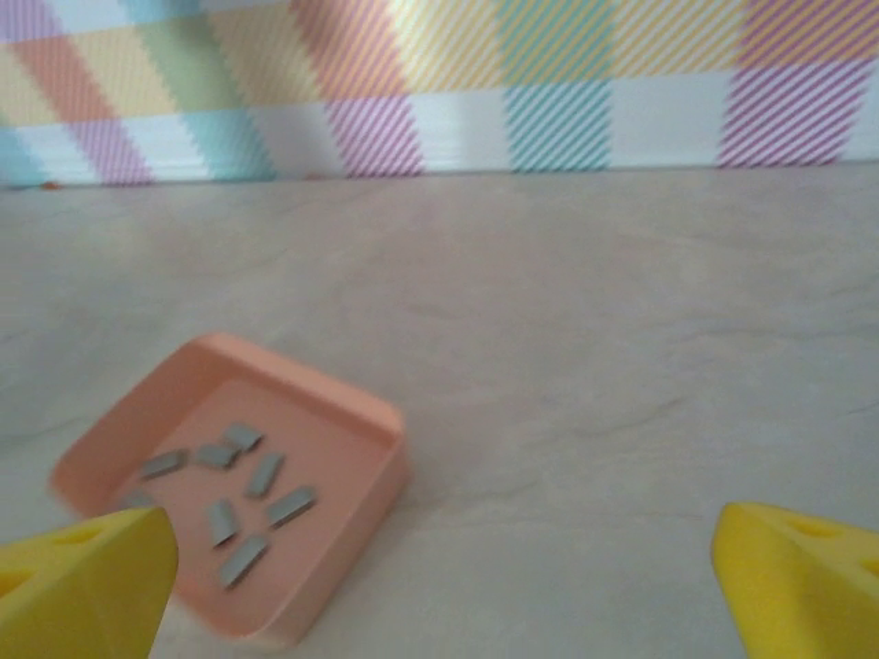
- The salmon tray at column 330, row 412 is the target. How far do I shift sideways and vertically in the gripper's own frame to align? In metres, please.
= left: 0.066, down: 0.120
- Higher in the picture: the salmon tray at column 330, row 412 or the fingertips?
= the salmon tray at column 330, row 412
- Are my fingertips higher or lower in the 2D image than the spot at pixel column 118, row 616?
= higher
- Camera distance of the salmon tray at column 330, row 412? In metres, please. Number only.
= 0.333
